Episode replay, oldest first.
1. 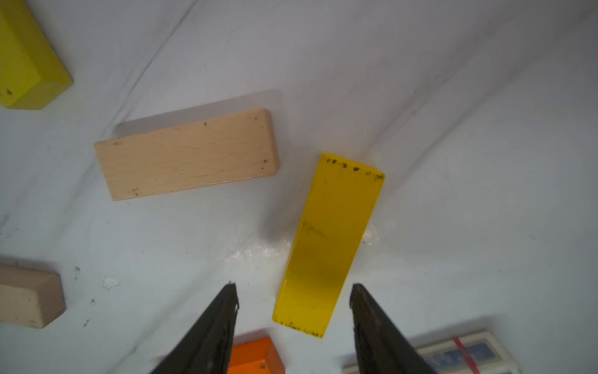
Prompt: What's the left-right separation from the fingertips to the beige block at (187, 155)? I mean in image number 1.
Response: My estimate is 0.051 m to the left.

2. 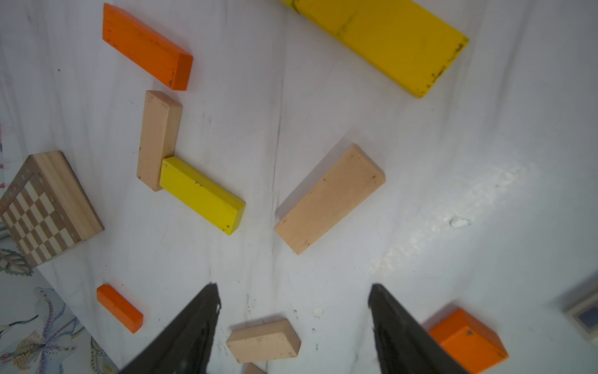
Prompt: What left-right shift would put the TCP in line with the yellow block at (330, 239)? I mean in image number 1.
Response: Close to 0.018 m to the right.

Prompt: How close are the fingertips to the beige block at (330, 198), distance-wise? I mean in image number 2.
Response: 0.071 m, roughly.

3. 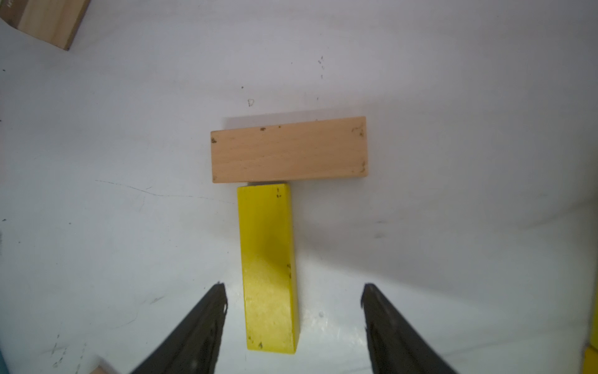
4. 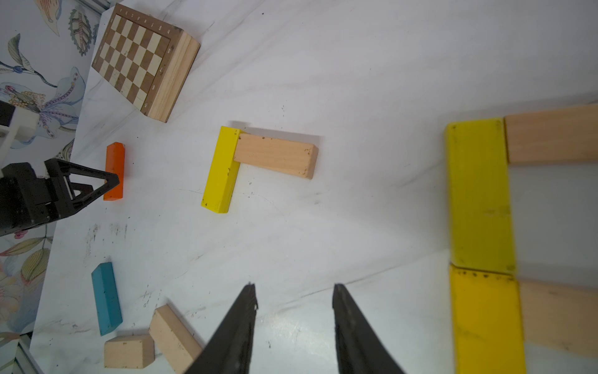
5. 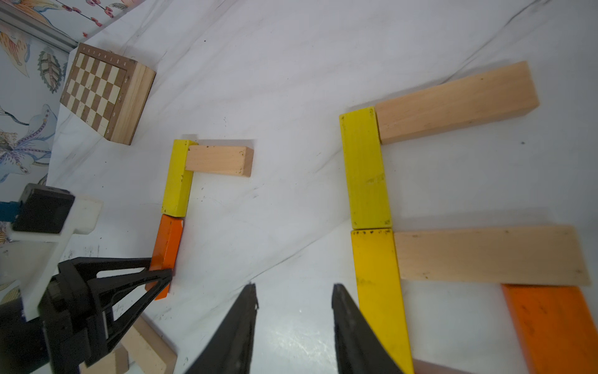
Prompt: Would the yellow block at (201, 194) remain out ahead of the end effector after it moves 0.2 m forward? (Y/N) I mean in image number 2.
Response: N

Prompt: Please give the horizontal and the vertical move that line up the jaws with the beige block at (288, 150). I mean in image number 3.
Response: Just 0.003 m to the left and 0.050 m up.

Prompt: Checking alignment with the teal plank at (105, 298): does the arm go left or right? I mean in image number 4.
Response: Left for the teal plank at (105, 298).

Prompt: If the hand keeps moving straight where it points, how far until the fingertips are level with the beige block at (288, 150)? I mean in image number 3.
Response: Looks like 0.048 m.

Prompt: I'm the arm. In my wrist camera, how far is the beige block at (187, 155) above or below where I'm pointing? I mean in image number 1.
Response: Around 0.052 m up, I think.

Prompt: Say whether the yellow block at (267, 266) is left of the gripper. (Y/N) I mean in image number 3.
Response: Y

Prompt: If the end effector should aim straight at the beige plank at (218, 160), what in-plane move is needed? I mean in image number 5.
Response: Translate 0.083 m to the left and 0.004 m up.

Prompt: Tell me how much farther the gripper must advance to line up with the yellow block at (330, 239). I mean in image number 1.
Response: Estimated 0.015 m.

